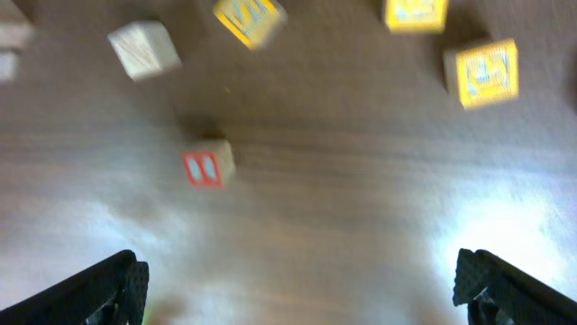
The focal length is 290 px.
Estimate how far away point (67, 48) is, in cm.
25.5
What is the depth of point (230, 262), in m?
0.33
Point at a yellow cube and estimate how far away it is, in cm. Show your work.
Pixel: (413, 14)
Edge pixels: (385, 16), (445, 16)
Size in pixels = 445 - 385 = 60 px
Real size: about 3.3 cm
Distance = focal length * real size / size in pixels = 290 * 3.3 / 60 = 15.9 cm
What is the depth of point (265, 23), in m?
0.18
